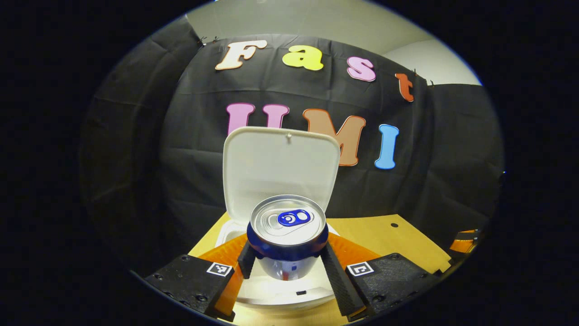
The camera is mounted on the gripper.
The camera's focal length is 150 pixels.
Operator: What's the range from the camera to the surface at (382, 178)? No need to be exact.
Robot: approximately 69 centimeters
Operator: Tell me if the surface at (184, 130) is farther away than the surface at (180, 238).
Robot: no
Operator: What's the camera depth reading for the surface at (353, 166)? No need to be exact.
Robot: approximately 70 centimeters
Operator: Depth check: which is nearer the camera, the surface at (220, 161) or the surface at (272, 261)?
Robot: the surface at (272, 261)
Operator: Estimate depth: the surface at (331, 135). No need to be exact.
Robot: approximately 65 centimeters
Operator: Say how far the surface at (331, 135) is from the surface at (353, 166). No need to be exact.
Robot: approximately 22 centimeters
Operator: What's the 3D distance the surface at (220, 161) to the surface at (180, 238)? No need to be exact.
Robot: approximately 83 centimeters
